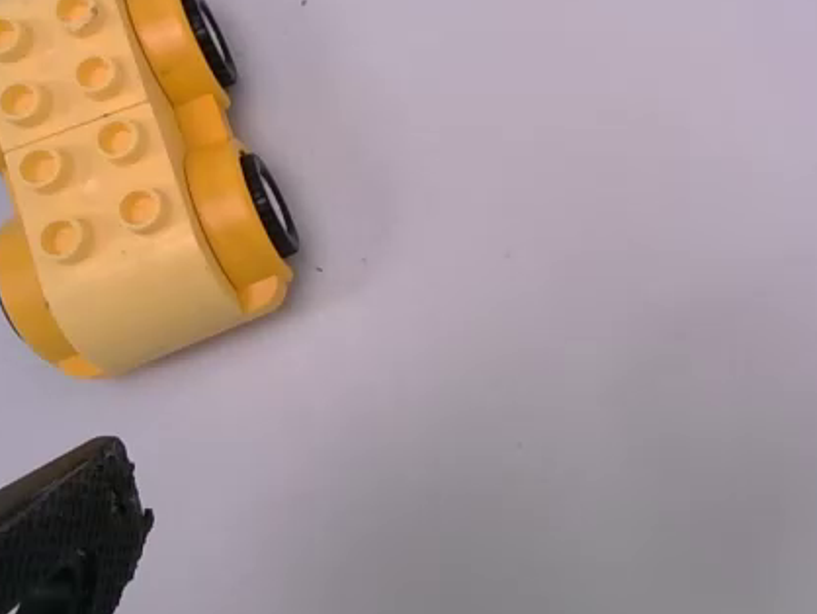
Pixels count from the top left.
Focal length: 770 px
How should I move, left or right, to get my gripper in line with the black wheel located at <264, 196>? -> left
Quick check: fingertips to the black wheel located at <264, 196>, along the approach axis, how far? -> 8 centimeters
